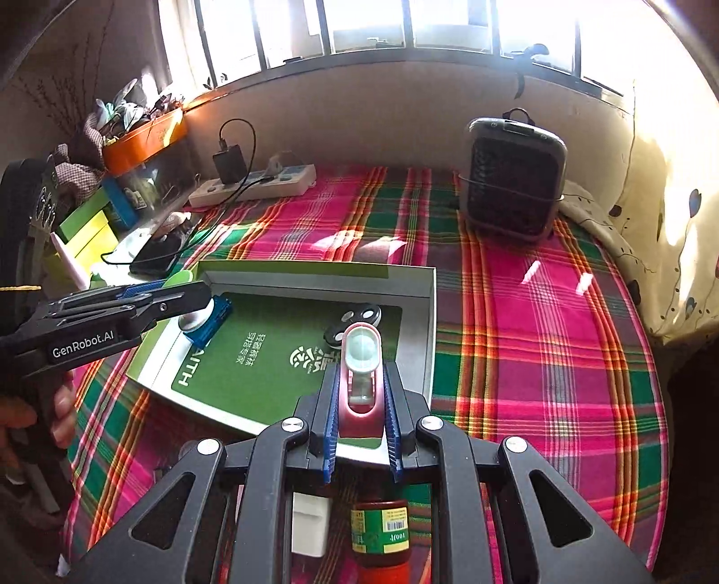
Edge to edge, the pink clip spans 1.7 cm.
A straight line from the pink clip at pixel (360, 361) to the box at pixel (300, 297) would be 15.9 cm long.
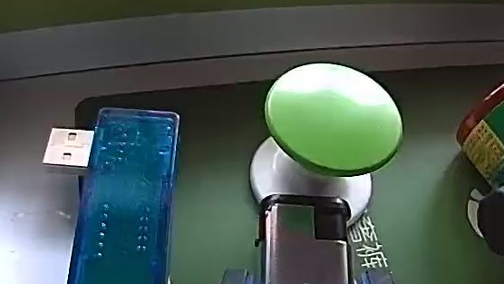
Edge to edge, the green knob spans 3.3 cm.
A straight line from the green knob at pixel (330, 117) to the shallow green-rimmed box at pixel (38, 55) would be 9.0 cm long.
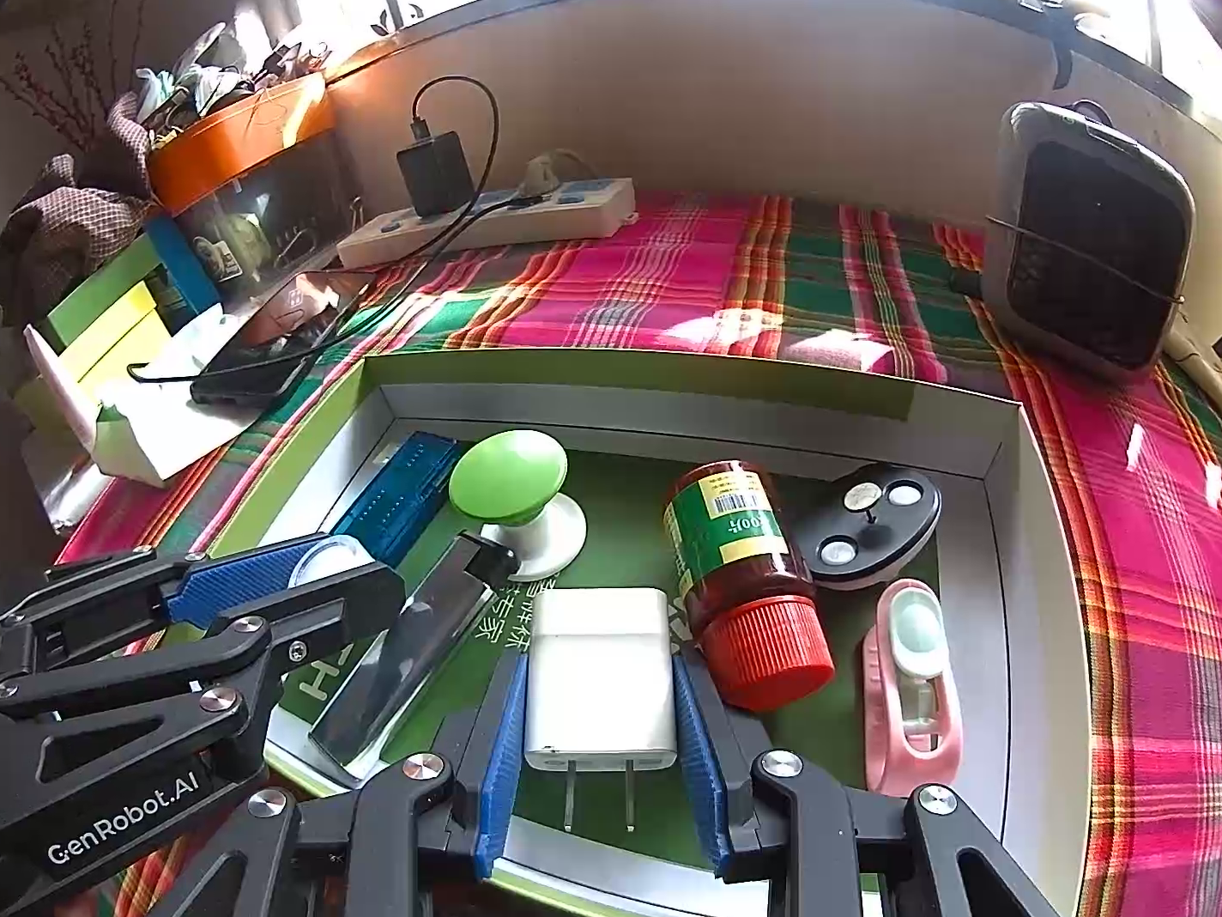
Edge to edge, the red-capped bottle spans 2.9 cm.
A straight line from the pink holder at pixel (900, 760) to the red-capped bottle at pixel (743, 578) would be 5.3 cm long.
